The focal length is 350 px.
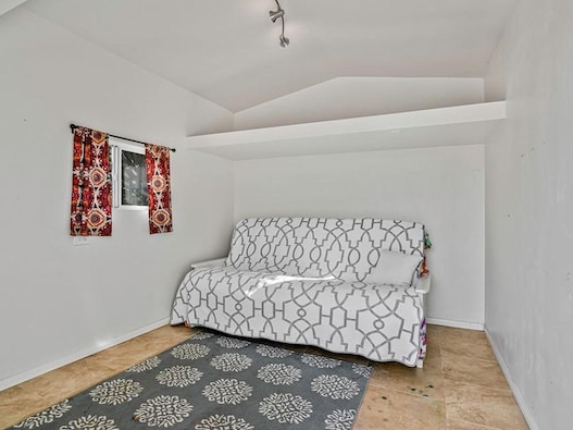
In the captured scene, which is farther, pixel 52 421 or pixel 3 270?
pixel 3 270

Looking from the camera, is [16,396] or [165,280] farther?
[165,280]

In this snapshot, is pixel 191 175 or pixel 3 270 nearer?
pixel 3 270

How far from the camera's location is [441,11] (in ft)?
7.83

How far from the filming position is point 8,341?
2136mm

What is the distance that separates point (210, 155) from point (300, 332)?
7.45ft

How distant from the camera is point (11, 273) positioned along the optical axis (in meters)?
2.15

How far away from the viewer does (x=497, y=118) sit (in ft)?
8.22

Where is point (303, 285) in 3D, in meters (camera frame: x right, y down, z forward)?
(0.14, 0.60, 2.94)

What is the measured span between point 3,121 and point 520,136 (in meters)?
3.14

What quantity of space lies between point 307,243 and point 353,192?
0.85 metres

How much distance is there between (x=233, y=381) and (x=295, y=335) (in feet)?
2.30

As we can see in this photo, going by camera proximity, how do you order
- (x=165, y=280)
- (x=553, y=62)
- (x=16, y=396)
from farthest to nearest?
(x=165, y=280) → (x=16, y=396) → (x=553, y=62)

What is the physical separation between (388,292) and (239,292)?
1.25 meters

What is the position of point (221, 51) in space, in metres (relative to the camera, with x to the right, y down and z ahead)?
(-0.57, -1.41, 3.00)

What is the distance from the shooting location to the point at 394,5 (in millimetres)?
2368

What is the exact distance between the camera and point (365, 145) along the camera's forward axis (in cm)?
350

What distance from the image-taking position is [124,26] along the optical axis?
248 centimetres

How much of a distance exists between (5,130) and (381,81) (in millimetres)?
3325

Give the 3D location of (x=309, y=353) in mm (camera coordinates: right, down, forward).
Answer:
(179, 1113, 2799)

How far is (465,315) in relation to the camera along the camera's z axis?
355 cm

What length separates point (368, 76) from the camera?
377cm

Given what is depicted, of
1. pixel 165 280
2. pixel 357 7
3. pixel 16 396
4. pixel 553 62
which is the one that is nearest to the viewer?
pixel 553 62
